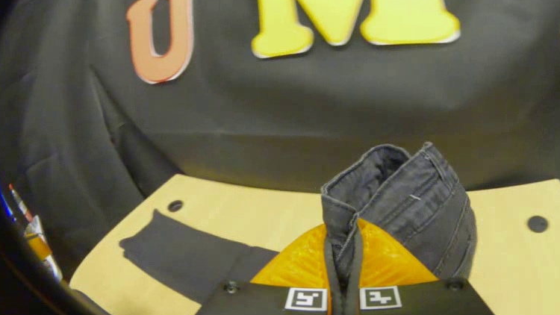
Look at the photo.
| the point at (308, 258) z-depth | 10.7 centimeters |
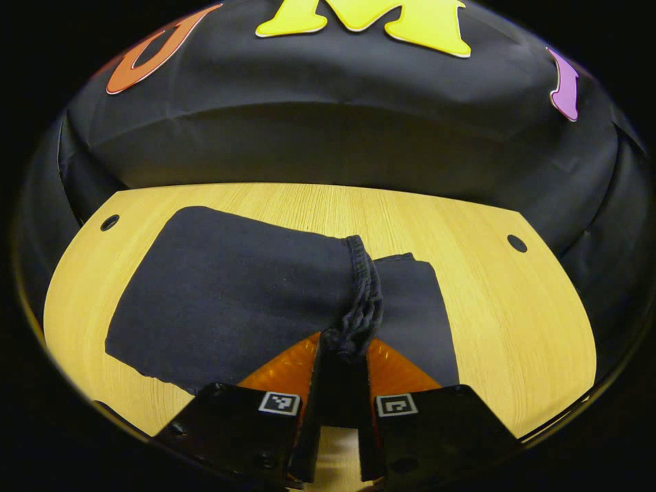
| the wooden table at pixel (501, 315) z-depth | 20.9 centimeters |
